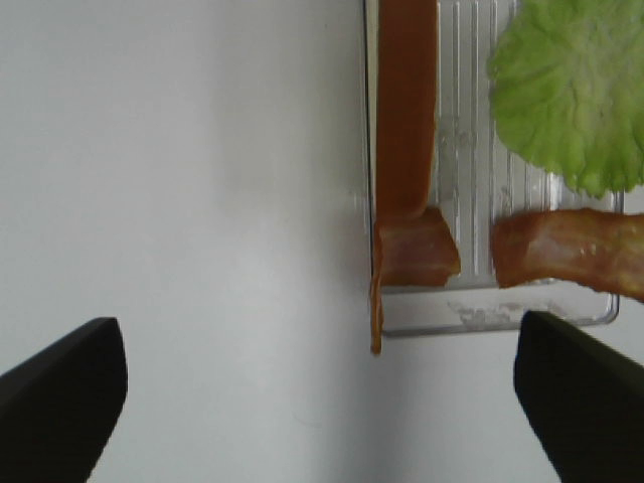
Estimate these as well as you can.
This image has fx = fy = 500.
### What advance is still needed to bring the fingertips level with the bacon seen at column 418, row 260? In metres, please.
0.176

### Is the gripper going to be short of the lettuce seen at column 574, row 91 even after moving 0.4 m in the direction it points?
no

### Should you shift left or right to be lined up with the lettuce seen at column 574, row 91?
right

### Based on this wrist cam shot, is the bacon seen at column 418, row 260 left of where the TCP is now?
no

